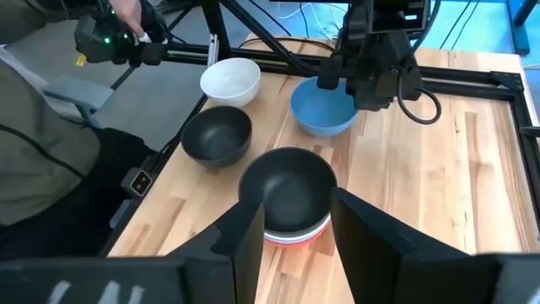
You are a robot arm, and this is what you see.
The surface at 369,205 is how far from the surface at 243,193 (m)? Leave out the unit.
0.362
Tell me the distance from the viewpoint to the surface at 33,128. Give it in m. Leave out the unit.
0.712
How far away from the viewer does the surface at 353,89 sit (m)? Leave out the unit.
0.497
